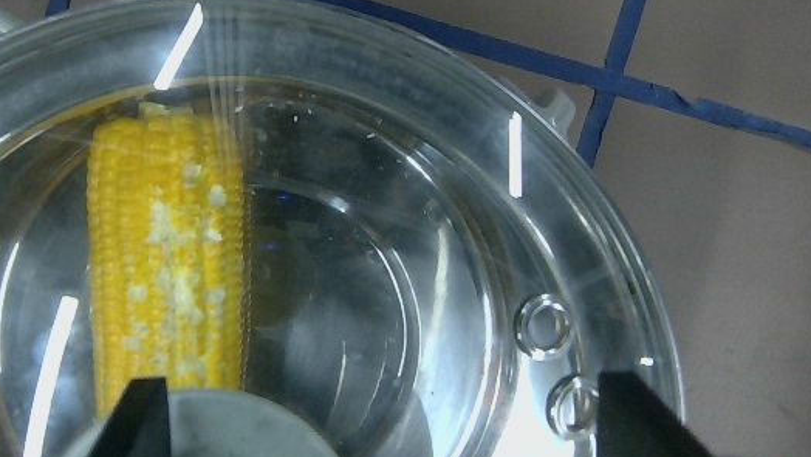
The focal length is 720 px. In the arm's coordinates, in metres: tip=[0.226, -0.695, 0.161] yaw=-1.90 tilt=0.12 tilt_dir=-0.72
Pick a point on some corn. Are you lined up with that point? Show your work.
Corn: pixel (164, 174)
Going straight down, the gripper lands at: (343, 278)
Gap right in the image: about -0.055 m
Gap up in the image: about 0.047 m
Image right, in the arm's axes = (cos(yaw), sin(yaw)) = (cos(-1.90), sin(-1.90)) = (-0.323, -0.946)
Image up, in the arm's axes = (-sin(yaw), cos(yaw)) = (0.946, -0.323)
Move = gap right * image right + gap up * image up = -0.055 * (-0.323, -0.946) + 0.047 * (0.946, -0.323) = (0.062, 0.037) m
Target = tip + move = (0.226, -0.695) + (0.062, 0.037) = (0.288, -0.658) m
Distance to move = sqrt(0.062^2 + 0.037^2) = 0.072 m
Lined up (within 0.02 m)? 0.072 >= 0.02, so no
